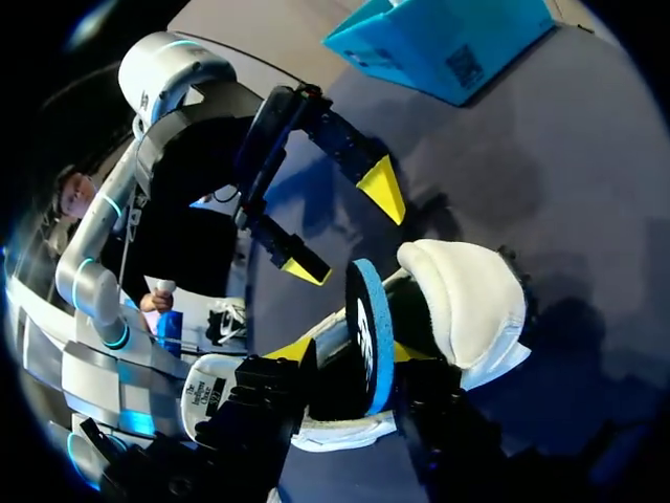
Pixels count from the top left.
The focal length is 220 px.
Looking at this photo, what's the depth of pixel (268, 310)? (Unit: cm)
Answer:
That's 43.1 centimeters.
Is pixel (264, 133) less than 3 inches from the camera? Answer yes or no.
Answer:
No
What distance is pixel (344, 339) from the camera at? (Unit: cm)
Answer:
Roughly 12.5 centimeters.
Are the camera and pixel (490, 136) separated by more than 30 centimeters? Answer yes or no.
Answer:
No
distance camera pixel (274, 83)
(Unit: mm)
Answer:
I'd say 1021 millimeters.
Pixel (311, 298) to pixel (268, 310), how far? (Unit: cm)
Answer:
Straight line: 16.6 centimeters.
